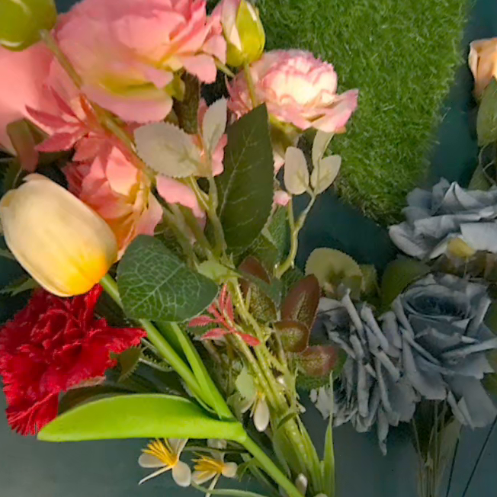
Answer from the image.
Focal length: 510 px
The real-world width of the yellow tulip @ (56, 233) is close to 1 inch.
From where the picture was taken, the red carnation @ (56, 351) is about 8 inches away.
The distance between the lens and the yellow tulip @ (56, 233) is 7 inches.
